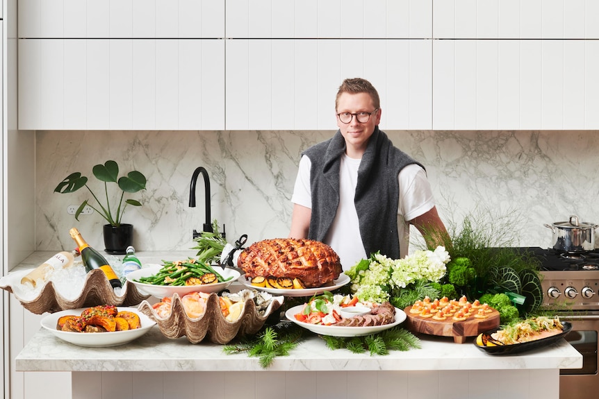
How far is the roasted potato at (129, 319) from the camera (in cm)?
153.4
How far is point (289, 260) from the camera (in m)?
1.700
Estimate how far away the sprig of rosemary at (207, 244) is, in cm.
224.2
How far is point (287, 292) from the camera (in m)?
1.659
